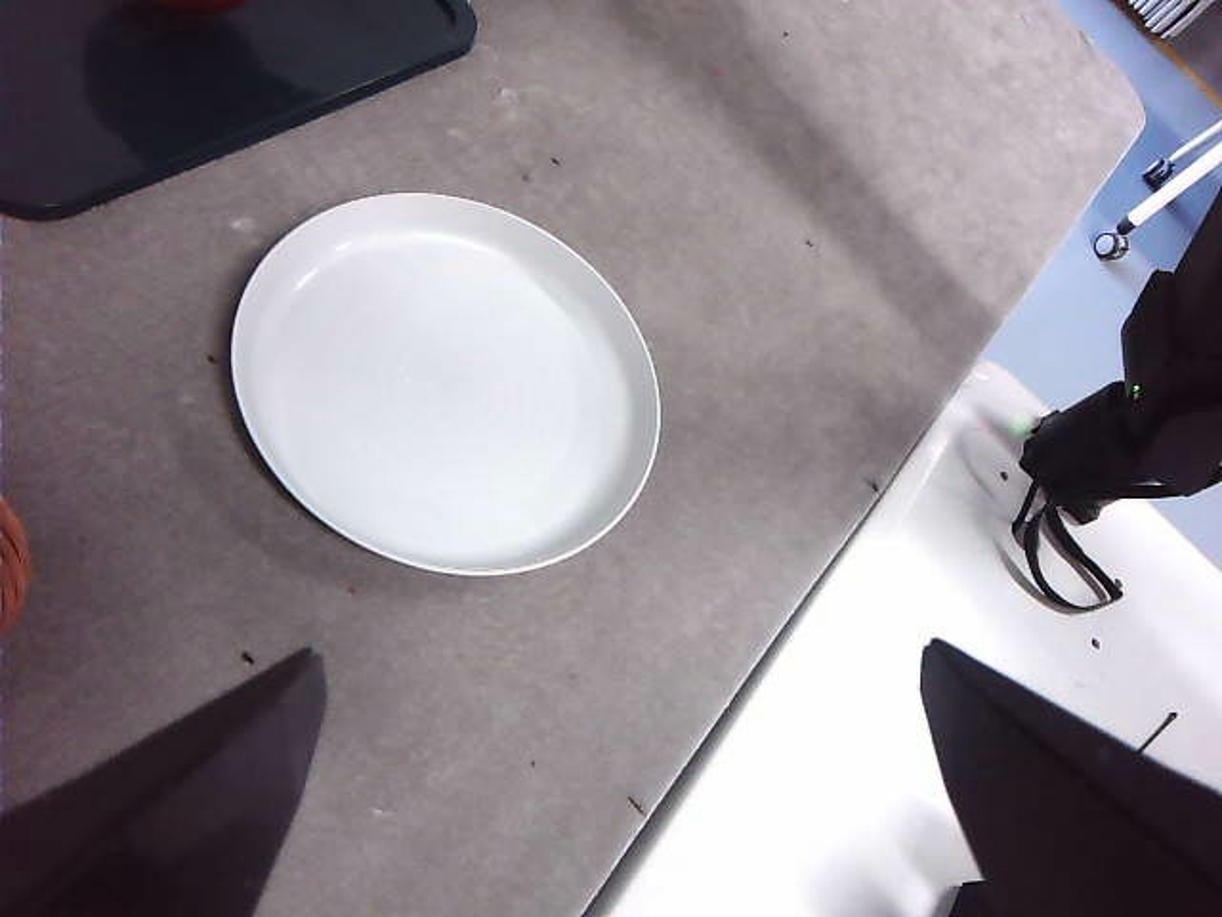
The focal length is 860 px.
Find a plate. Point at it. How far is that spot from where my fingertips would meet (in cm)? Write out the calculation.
Where the fingertips would meet: at (632, 668), depth ≈ 12.3 cm
Plate: at (443, 381), depth ≈ 39.0 cm
Ahead = object depth - fingertip depth = 39.0 - 12.3 = 26.7 cm
Right of the fingertips ≈ -8.3 cm
Down from the fingertips ≈ -6.5 cm
Straight-line distance = √(ahead² + right² + down²) = √(26.7² + (-8.3)² + (-6.5)²) = 28.7 cm
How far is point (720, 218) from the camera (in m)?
0.519
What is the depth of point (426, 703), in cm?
33.4
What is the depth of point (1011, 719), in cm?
9.6
